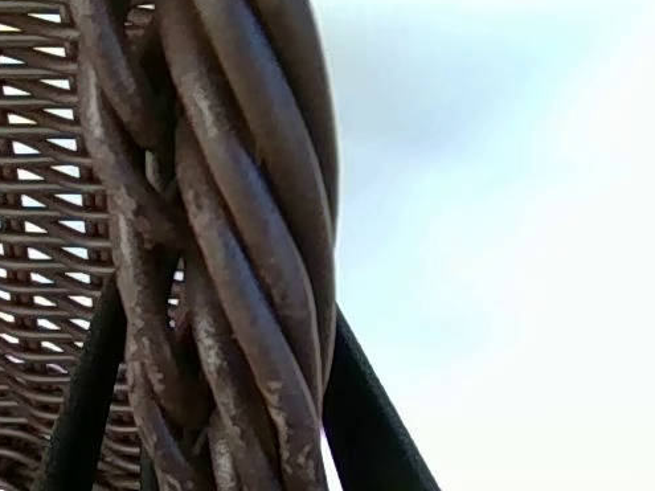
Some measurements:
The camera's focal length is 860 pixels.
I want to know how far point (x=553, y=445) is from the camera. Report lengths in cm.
Point (x=553, y=445) sits about 40.2 centimeters away.
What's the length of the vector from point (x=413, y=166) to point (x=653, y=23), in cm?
I get 10.0 centimeters.
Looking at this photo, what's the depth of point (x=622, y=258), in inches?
Roughly 15.0 inches from the viewpoint.
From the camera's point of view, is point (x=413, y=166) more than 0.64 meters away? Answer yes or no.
No
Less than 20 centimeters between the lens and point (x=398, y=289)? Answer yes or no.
No
